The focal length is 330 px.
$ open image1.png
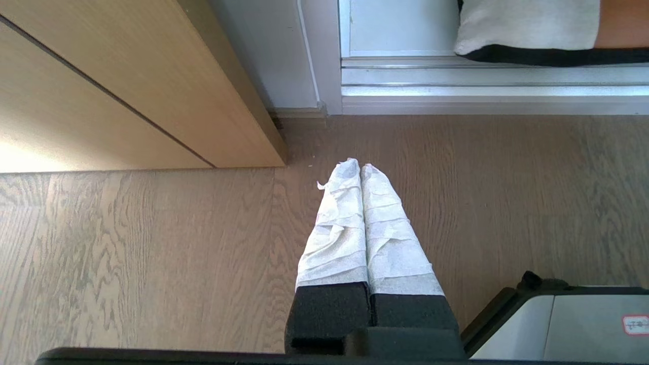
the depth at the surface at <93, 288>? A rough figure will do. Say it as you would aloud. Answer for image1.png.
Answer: Seven hundred twenty-four millimetres
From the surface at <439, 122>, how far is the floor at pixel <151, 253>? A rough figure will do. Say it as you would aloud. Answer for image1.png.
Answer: Seven hundred sixteen millimetres
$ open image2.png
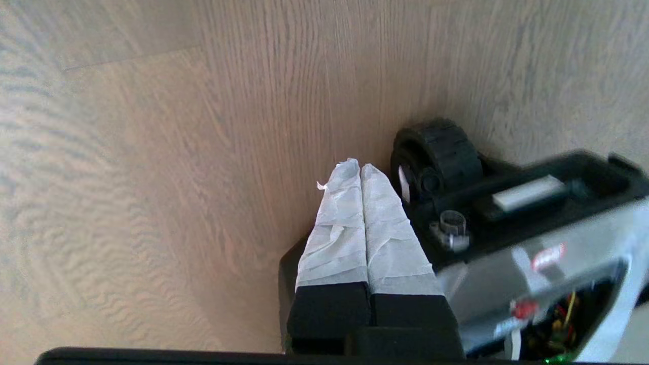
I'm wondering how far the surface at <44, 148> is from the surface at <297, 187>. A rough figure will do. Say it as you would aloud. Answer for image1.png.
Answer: Four hundred eighty-nine millimetres
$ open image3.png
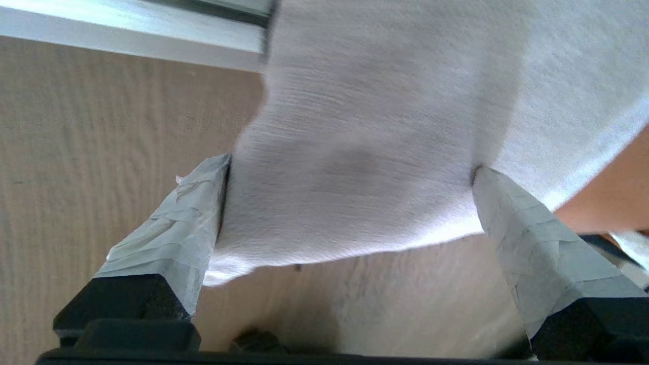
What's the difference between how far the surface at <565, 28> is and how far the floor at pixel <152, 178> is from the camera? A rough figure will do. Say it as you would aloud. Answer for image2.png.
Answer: Ninety-three millimetres
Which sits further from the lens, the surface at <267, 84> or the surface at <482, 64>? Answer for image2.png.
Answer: The surface at <482, 64>
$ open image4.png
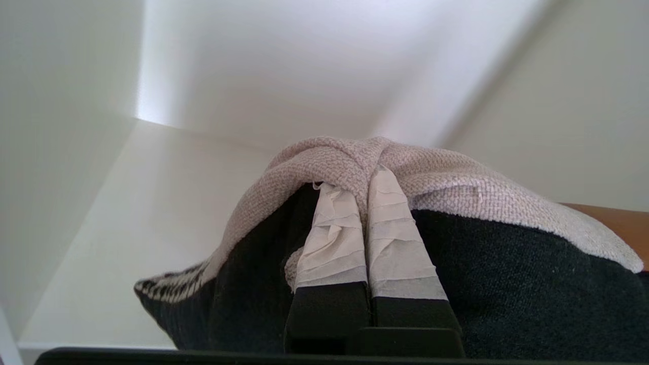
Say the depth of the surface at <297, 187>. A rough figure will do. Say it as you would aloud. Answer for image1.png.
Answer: Seven hundred forty-seven millimetres
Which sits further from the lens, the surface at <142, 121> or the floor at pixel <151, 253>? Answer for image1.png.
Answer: The floor at pixel <151, 253>
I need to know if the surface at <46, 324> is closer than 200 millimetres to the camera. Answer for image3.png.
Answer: No
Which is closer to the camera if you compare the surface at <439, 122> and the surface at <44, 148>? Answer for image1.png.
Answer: The surface at <44, 148>
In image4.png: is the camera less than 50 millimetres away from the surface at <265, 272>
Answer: No
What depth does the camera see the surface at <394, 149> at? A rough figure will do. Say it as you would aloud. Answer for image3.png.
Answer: One hundred twenty-three millimetres
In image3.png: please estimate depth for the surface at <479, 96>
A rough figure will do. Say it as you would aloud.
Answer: One hundred twenty-eight millimetres
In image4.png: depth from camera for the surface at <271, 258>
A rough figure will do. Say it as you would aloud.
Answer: One hundred twenty-six millimetres
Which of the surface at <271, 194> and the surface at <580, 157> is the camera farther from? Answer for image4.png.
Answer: The surface at <580, 157>
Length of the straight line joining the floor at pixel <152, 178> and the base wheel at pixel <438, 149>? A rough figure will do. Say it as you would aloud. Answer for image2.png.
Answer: Three hundred twenty-seven millimetres
